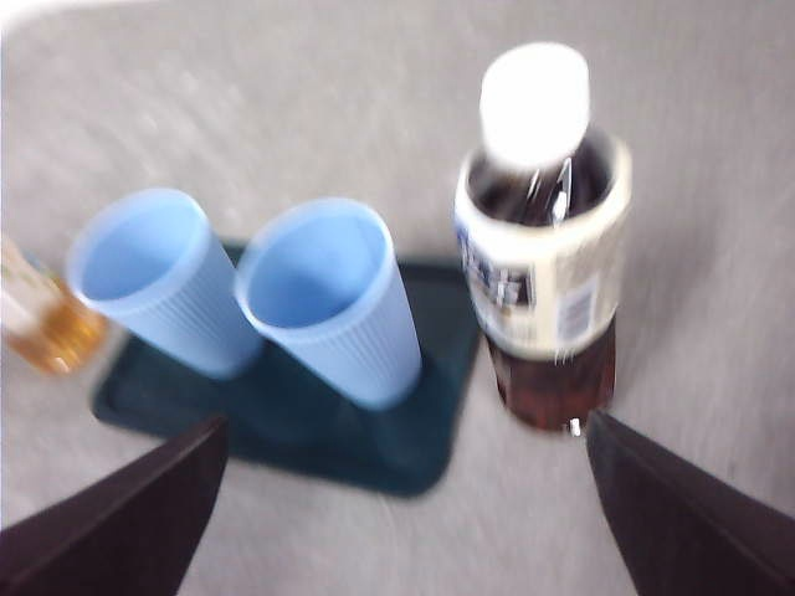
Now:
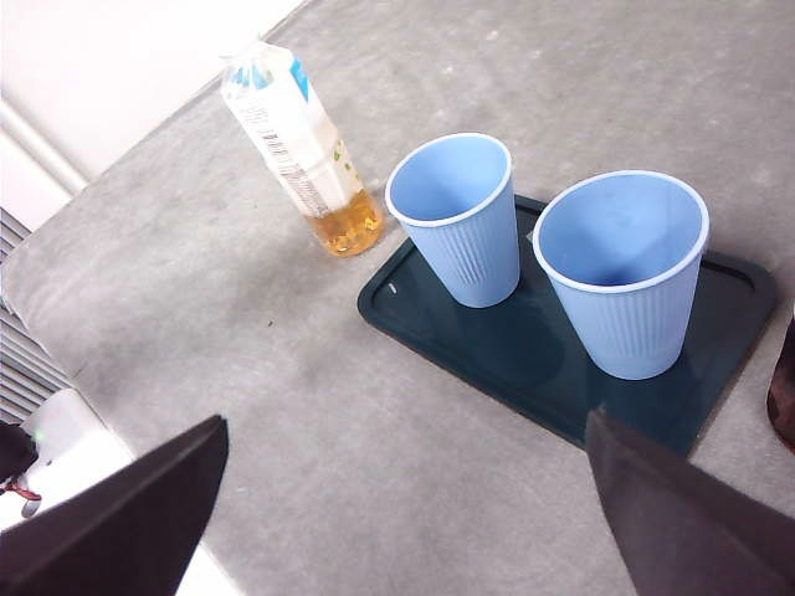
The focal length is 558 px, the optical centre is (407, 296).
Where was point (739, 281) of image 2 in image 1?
[455, 279]
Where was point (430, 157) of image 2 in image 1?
[115, 231]
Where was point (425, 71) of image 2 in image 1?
[123, 127]
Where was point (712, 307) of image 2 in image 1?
[438, 309]
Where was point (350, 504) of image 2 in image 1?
out of view
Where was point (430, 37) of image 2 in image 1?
[121, 90]
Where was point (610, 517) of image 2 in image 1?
on the gripper
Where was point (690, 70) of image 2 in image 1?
[376, 88]
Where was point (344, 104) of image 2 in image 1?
[40, 184]
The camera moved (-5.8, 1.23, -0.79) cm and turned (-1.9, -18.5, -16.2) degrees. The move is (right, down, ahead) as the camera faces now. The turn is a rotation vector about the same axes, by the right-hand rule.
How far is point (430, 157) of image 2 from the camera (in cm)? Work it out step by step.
Same point in image 1: (115, 231)
Lens distortion: small
Corrected for the turn = (115, 231) rotated by (1.9, 18.5, 16.2) degrees = (343, 172)
Disparity in x = 343 - 430 = -87 px
Pixels from centre = 343 - 407 = -64 px
Depth = (focal length * move right - pixels from centre * move ahead) / disparity = (558 * (-5.8) - (-64) * (-0.79)) / (-87) = (-3236.4 - 50.56) / (-87) = -3286.96 / (-87) = 37.8 cm
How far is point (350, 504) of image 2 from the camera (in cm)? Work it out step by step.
Same point in image 1: out of view, so can't triangulate
Estimated depth: about 36.9 cm
